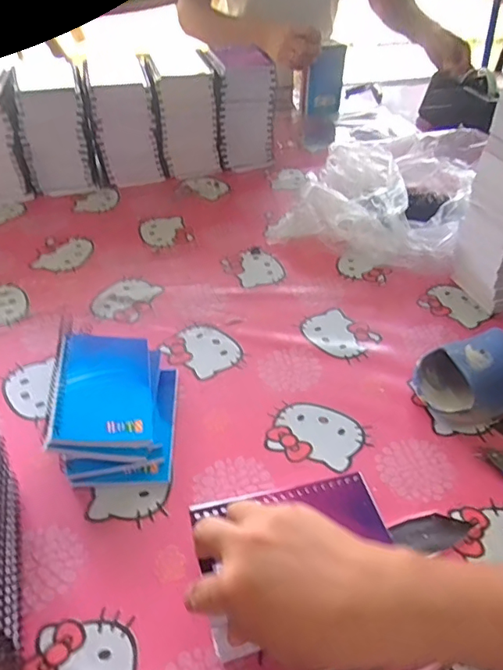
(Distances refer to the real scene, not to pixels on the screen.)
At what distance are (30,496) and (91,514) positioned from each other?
0.180ft

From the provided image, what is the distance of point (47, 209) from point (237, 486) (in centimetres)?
55.9

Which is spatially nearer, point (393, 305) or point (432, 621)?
point (432, 621)

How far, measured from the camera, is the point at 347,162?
0.766 metres

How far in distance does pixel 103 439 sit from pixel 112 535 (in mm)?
76

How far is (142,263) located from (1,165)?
0.944 ft

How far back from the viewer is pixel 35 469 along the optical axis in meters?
0.433

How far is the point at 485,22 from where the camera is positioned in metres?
1.929

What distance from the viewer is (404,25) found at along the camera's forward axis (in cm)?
117.2

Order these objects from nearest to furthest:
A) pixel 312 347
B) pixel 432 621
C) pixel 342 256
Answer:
pixel 432 621
pixel 312 347
pixel 342 256

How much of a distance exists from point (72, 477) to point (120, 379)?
3.75 inches

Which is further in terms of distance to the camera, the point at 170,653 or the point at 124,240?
the point at 124,240

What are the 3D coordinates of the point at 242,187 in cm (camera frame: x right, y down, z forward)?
(-1.5, -25.0, 84.7)

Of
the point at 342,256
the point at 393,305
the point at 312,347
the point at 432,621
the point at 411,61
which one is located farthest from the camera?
the point at 411,61

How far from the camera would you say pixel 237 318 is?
0.593 metres

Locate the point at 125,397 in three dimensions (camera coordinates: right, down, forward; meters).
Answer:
(-0.114, 0.056, 0.453)

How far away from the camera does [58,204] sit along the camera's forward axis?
0.782 m

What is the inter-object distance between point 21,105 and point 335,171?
0.462 meters

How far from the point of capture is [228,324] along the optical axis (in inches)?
23.05

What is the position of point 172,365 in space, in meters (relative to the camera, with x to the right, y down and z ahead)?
(-0.084, 0.032, 0.533)

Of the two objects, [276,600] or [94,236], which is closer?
[276,600]

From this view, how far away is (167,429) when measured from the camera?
1.500 ft

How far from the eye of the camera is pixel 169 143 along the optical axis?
819 mm
